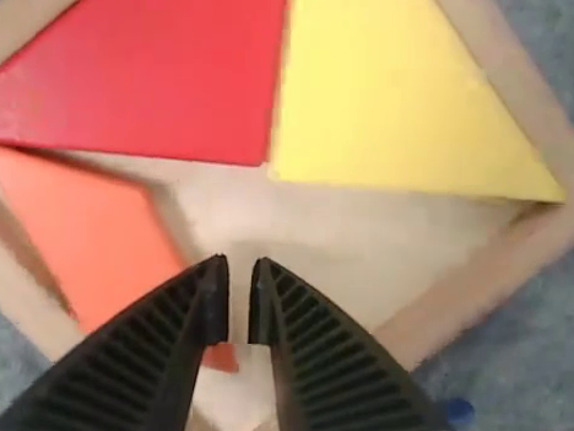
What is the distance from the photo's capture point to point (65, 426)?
0.260 ft

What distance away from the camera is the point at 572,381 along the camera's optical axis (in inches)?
6.13

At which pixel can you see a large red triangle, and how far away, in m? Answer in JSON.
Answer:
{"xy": [167, 53], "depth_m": 0.113}

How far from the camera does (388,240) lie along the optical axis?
5.37 inches

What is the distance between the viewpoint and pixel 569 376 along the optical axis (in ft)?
0.509

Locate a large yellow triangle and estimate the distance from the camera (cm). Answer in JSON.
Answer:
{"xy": [386, 76], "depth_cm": 12.0}

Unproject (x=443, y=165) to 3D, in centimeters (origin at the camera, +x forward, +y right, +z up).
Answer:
(12.7, 3.5, 1.1)

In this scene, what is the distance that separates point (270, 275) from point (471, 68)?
0.062 metres

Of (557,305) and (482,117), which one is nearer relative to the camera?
(482,117)

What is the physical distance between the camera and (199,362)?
0.111m

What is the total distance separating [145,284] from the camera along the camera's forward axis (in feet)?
0.408

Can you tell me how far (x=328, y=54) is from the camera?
117 millimetres

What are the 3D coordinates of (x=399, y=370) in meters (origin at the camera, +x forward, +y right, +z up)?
(0.095, 0.018, -0.025)

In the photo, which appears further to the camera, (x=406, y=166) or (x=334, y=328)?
(x=406, y=166)

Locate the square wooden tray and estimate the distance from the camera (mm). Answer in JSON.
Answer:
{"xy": [7, 21], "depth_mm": 107}

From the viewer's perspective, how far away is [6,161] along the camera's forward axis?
0.114m

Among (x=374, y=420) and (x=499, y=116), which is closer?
(x=374, y=420)

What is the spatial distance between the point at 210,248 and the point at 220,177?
0.057 ft

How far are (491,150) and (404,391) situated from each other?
6.2 centimetres

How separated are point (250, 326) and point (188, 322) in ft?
0.064
